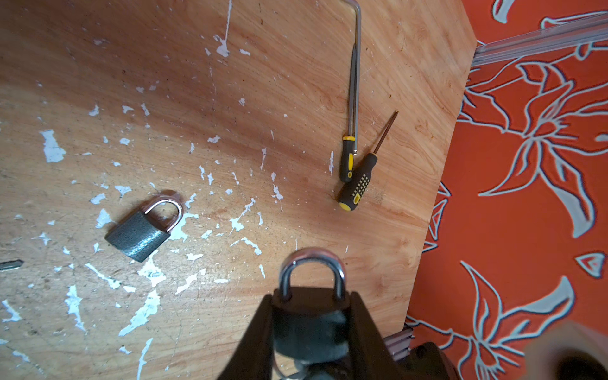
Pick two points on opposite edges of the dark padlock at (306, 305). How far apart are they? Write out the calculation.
Actual size ≈ 3.0 cm
Edge pixels: (272, 305), (349, 305)
Apparent size = 349 − 272 = 77 px
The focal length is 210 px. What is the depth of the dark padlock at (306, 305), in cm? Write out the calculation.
Depth = focal length × actual size / apparent size = 210 × 3.0 / 77 = 8.2 cm
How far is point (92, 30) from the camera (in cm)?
14.5
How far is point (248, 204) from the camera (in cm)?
23.3
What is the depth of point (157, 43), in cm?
16.7
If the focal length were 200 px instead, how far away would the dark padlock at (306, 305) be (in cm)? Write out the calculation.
Depth = focal length × actual size / apparent size = 200 × 3.0 / 77 = 7.8 cm
